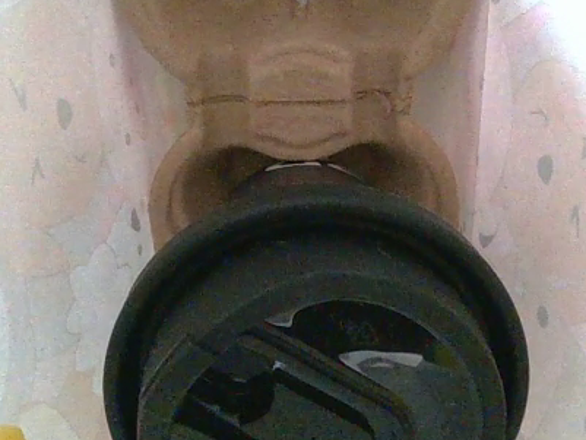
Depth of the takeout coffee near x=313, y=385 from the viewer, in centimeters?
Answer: 10.5 centimeters.
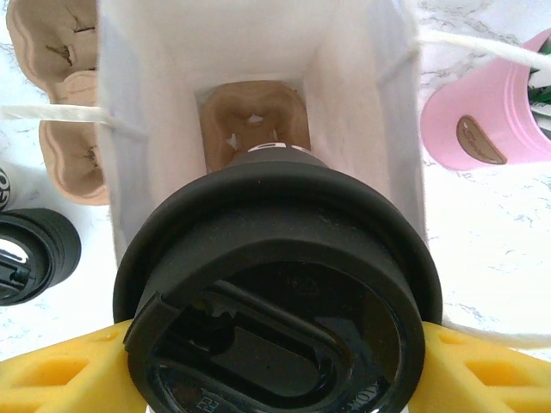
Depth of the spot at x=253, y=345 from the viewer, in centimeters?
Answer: 7.6 centimeters.
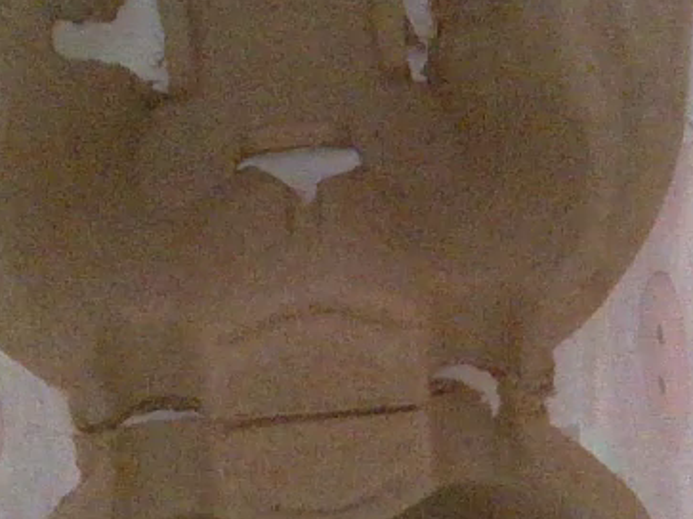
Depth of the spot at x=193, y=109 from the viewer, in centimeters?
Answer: 10.1 centimeters.
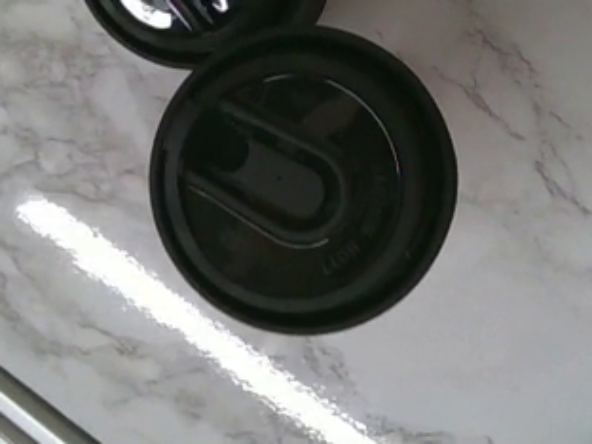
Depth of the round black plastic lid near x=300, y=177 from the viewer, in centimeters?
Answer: 20.0 centimeters.
